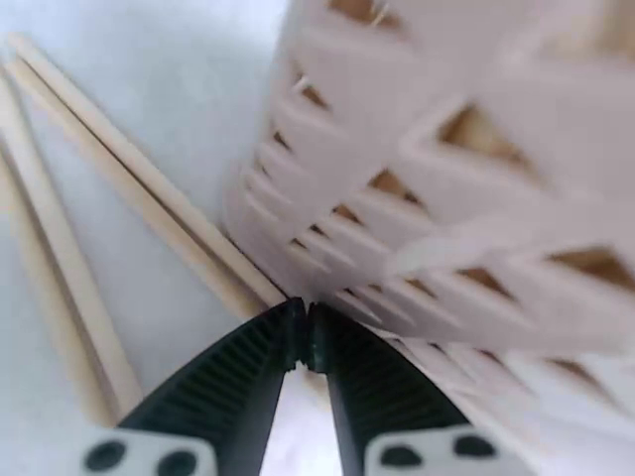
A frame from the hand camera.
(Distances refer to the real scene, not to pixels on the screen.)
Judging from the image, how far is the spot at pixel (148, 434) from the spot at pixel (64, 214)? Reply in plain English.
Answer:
In the real scene, the spot at pixel (148, 434) and the spot at pixel (64, 214) are separated by 2.8 inches, point to point.
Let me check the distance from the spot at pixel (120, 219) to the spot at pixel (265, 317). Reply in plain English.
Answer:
The distance from the spot at pixel (120, 219) to the spot at pixel (265, 317) is 2.0 inches.
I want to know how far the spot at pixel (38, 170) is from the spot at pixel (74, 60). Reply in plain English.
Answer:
The actual distance between the spot at pixel (38, 170) and the spot at pixel (74, 60) is close to 1.3 inches.
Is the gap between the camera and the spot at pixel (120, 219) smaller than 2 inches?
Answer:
No
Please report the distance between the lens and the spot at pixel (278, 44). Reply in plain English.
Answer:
The photo places the spot at pixel (278, 44) at a depth of 5.7 inches.
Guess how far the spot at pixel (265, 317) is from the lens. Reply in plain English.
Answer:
Along the camera's viewing axis, the spot at pixel (265, 317) is 4.6 inches out.
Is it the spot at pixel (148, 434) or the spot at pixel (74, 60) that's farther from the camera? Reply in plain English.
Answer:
Looking at the spot at pixel (148, 434) and the spot at pixel (74, 60), the one further back is the spot at pixel (74, 60).
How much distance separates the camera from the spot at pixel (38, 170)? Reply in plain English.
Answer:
Looking through the camera, the spot at pixel (38, 170) is about 4.7 inches away.
